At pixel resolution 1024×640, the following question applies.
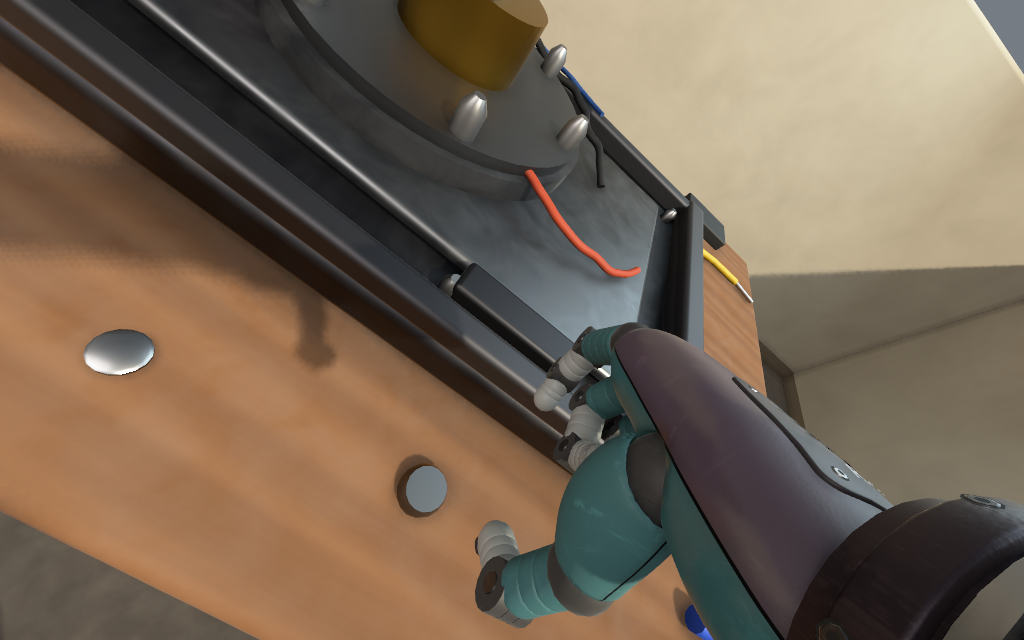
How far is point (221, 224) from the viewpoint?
311 mm

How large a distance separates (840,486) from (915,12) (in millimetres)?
2438

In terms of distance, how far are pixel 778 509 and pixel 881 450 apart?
113.86 inches

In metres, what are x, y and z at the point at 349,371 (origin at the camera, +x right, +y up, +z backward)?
(-0.138, -0.044, -0.313)

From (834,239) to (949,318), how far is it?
2.802 ft

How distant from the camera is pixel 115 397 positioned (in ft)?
0.750

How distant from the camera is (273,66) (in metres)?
0.321

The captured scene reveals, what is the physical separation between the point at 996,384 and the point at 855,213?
107.0 centimetres

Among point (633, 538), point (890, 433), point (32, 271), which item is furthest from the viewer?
point (890, 433)

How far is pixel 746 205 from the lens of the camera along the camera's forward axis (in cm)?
213.7

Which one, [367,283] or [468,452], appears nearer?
[367,283]

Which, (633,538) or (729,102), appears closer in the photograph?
(633,538)

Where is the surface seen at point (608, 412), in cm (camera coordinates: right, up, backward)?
(4.4, -4.2, -16.8)

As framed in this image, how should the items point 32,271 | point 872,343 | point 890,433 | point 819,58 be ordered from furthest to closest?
point 872,343
point 890,433
point 819,58
point 32,271

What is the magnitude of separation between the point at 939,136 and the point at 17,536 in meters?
3.228

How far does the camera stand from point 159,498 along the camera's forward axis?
219 millimetres

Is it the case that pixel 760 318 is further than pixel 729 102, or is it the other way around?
pixel 760 318

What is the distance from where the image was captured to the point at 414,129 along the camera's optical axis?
337 millimetres

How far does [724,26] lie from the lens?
168.4 centimetres

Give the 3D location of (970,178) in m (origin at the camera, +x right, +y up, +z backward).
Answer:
(2.155, 0.665, -1.728)

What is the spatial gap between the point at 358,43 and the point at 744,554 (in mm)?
433

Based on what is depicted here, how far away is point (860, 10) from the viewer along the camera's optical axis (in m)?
1.514

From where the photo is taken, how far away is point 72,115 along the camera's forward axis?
27.9cm
